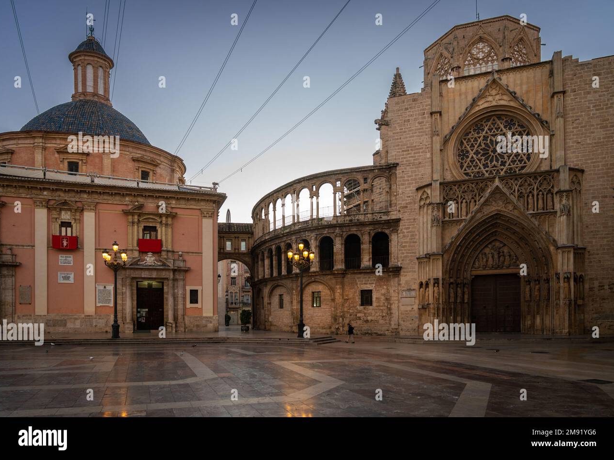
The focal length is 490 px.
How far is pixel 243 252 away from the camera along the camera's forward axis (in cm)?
5116

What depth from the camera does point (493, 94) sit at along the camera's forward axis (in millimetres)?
33557

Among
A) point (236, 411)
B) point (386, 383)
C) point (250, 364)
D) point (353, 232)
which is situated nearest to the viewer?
point (236, 411)

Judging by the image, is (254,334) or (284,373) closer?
(284,373)

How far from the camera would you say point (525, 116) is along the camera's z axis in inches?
1285

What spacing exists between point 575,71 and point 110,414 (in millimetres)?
33385

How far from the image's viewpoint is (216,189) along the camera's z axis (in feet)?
119

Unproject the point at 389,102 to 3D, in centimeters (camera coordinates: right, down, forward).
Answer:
(620, -953, 3659)

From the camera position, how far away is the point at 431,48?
1678 inches

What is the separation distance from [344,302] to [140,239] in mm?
15359

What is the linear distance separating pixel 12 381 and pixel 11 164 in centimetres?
2849

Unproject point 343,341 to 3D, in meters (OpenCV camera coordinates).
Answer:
(2.25, 6.89, 30.06)

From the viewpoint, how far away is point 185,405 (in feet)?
30.1

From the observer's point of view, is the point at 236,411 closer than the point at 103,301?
Yes

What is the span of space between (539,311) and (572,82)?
14.7 m

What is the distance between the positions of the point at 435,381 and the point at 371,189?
26.3 meters

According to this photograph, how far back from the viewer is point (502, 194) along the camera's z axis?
3184cm

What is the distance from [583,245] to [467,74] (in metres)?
16.0

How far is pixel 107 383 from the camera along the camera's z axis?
11.9 m

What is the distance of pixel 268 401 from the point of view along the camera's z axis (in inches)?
376

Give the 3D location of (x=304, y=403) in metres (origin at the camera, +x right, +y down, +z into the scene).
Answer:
(-0.05, 3.34, 9.39)

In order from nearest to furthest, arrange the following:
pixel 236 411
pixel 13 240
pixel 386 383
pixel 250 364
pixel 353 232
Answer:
pixel 236 411 < pixel 386 383 < pixel 250 364 < pixel 13 240 < pixel 353 232
